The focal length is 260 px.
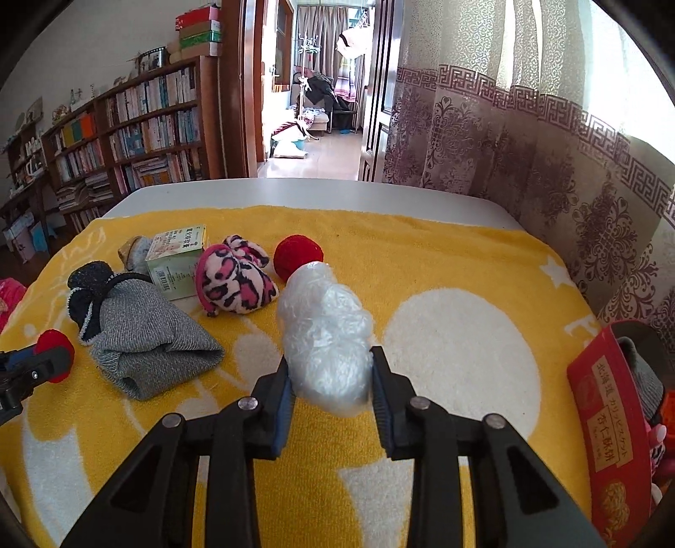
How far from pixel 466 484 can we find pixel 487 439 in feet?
0.266

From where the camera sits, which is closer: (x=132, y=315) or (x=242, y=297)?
(x=132, y=315)

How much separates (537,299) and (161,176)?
1778 millimetres

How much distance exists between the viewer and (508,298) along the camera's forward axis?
21.5 centimetres

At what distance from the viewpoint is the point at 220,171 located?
4.427ft

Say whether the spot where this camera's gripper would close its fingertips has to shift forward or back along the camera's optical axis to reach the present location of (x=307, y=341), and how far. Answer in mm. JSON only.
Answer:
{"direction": "back", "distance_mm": 22}

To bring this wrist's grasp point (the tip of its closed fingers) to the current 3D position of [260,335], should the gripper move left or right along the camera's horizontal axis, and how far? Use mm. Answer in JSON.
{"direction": "left", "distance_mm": 51}

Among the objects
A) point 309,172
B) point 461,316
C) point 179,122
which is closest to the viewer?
point 461,316

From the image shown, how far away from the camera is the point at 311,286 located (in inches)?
4.87

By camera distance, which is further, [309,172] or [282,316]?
[309,172]

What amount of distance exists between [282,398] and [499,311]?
20.9 centimetres

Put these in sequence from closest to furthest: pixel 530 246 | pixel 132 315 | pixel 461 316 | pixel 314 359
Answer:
pixel 314 359, pixel 132 315, pixel 461 316, pixel 530 246

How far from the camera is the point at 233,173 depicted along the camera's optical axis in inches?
56.84

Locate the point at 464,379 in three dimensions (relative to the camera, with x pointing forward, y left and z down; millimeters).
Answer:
(153, -91, 62)

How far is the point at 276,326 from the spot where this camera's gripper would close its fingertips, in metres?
0.066

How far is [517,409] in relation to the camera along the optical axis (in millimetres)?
131

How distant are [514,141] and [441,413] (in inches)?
18.98

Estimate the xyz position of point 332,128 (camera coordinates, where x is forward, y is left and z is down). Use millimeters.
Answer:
(3703, -13, -2633)

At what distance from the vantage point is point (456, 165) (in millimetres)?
409

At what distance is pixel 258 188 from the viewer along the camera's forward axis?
0.385 metres

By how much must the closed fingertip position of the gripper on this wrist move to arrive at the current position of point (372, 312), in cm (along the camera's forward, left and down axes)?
(6.8, -3.0, -1.8)

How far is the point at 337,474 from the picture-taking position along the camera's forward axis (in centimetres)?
10.9

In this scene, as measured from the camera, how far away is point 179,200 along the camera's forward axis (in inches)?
14.03

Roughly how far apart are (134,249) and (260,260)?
122mm

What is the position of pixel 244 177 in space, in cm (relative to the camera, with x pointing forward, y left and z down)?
(148.8, 55.7, -71.1)

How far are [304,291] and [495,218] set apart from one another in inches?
15.56
